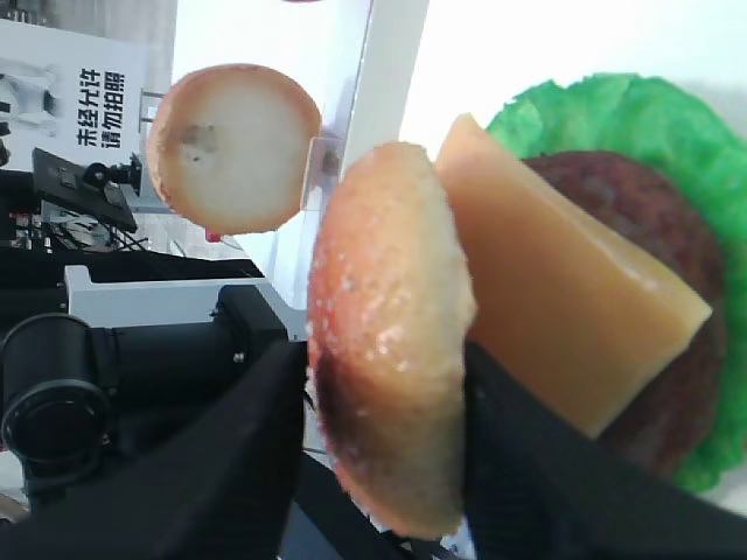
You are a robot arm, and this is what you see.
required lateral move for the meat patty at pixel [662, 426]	Right.
